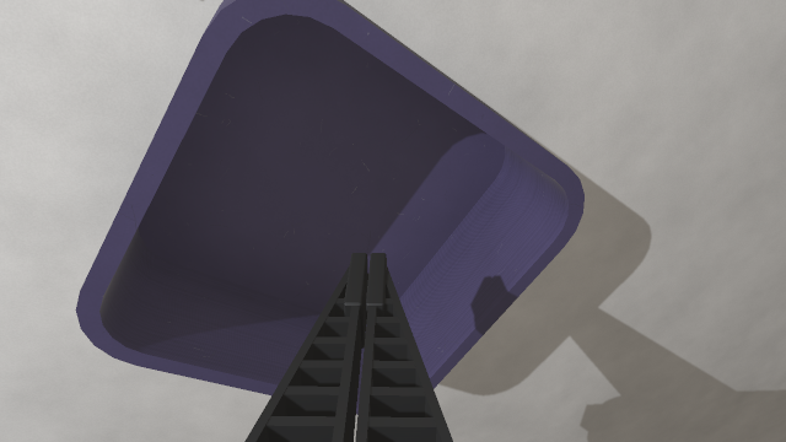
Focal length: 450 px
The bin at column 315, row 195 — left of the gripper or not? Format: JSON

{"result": true}

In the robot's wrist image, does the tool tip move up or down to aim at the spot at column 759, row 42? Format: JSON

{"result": "up"}

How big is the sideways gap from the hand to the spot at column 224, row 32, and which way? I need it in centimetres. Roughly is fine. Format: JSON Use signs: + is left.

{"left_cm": 4}

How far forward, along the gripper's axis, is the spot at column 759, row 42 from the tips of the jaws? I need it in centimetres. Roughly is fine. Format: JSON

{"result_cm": 14}

